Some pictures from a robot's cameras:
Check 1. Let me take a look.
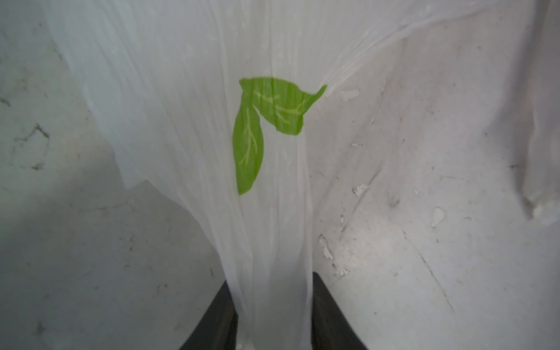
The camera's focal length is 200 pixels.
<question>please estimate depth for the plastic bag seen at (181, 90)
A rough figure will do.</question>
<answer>0.10 meters.</answer>
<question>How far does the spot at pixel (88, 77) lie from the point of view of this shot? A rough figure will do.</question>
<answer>0.11 meters.</answer>
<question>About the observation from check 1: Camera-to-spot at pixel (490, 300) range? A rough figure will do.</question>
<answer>0.10 meters.</answer>
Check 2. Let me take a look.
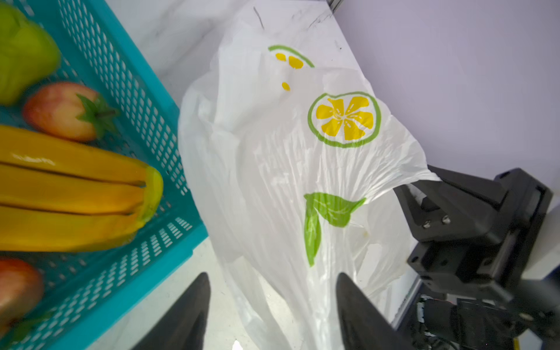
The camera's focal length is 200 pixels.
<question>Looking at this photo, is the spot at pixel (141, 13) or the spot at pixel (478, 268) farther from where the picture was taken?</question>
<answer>The spot at pixel (141, 13).</answer>
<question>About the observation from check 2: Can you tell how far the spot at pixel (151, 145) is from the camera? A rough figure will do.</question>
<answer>0.25 meters.</answer>
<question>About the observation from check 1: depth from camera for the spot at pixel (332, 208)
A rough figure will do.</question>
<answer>0.10 meters.</answer>
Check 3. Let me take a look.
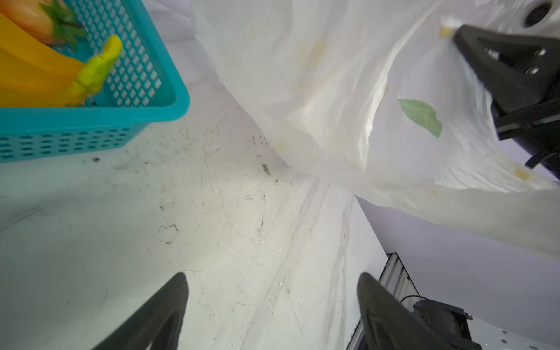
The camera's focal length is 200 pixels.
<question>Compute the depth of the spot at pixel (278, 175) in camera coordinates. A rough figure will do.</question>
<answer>0.42 meters.</answer>
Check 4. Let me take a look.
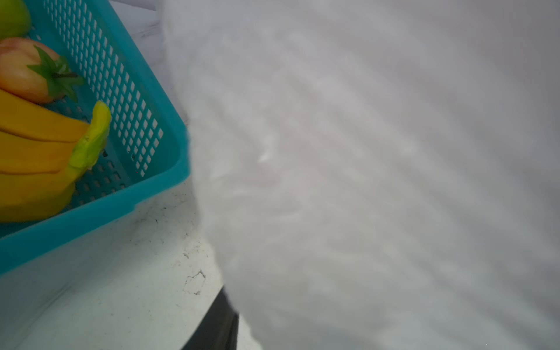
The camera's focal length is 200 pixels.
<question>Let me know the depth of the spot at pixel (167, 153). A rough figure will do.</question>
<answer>0.18 meters.</answer>
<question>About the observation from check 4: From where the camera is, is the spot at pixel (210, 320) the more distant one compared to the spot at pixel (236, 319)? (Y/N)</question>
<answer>N.</answer>
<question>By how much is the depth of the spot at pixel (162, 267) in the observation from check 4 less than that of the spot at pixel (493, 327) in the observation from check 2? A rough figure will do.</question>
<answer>0.11 meters.</answer>
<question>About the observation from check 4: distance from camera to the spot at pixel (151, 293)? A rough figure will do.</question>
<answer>0.20 meters.</answer>
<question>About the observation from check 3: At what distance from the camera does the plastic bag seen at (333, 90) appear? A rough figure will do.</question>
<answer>0.19 meters.</answer>
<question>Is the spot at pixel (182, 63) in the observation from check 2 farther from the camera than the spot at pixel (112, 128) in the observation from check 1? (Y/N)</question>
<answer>Y.</answer>
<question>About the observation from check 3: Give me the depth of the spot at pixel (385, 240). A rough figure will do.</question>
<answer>0.66 meters.</answer>
